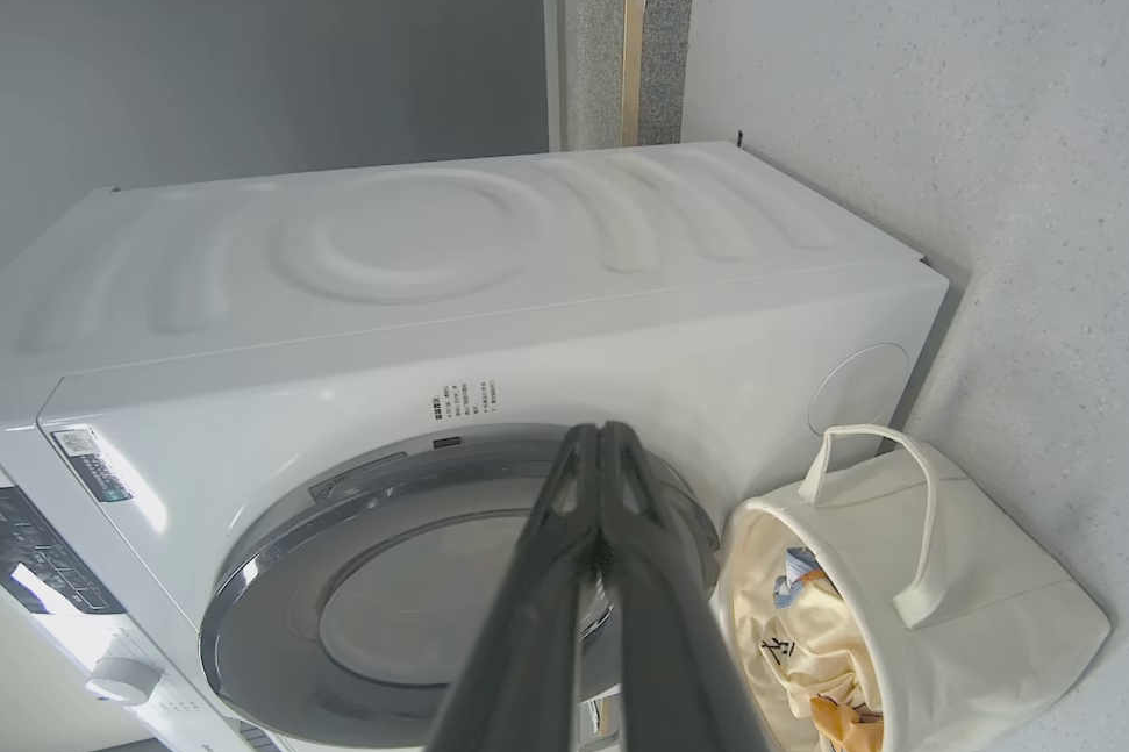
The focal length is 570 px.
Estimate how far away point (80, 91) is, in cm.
89.5
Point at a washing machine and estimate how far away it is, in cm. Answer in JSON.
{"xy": [219, 431], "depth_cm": 39.4}
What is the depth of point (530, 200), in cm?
58.7
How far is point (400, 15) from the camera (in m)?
0.990
